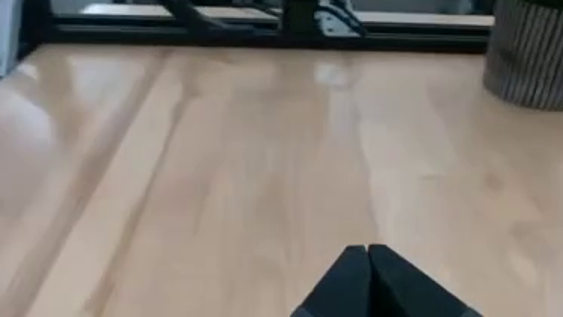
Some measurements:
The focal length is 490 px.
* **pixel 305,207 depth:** 15.6 in.
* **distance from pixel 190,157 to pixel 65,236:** 5.2 in.
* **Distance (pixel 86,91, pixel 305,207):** 12.7 in.
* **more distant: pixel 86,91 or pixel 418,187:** Pixel 86,91.
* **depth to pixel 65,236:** 14.5 in.
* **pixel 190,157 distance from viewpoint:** 18.1 in.
